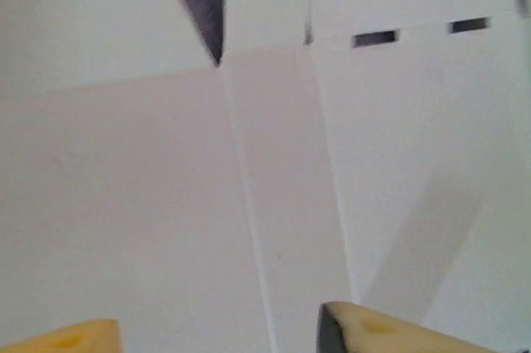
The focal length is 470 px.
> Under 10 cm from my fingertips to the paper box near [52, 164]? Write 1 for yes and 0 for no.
1
